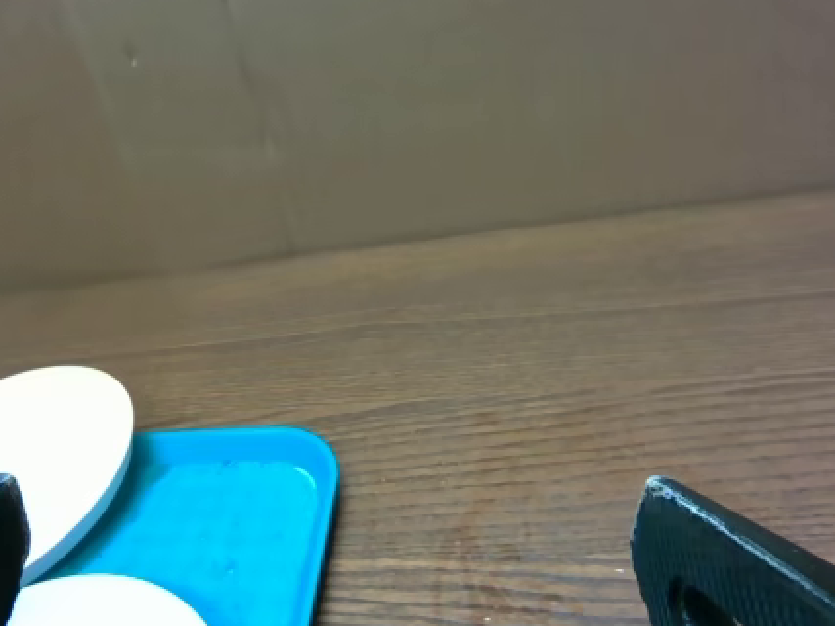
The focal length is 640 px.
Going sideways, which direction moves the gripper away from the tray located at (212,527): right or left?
right
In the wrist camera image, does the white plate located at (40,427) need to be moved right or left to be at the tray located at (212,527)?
right
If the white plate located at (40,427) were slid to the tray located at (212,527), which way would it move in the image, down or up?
down
